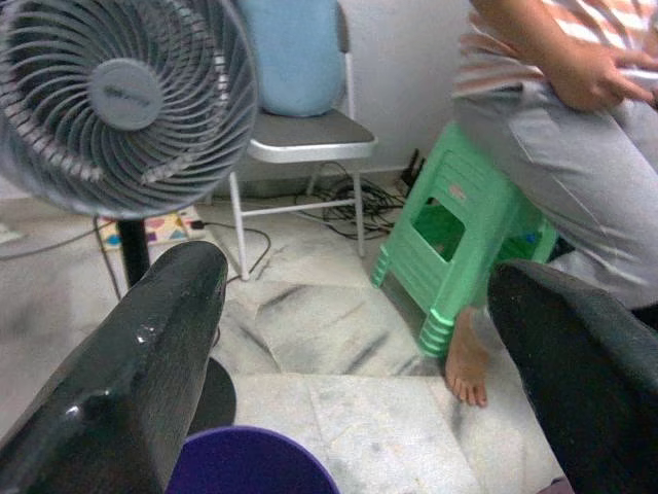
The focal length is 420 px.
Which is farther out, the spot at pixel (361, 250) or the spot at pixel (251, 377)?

spot at pixel (361, 250)

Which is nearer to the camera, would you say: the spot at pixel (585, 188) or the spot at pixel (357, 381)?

spot at pixel (585, 188)

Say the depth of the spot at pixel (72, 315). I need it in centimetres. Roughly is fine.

97

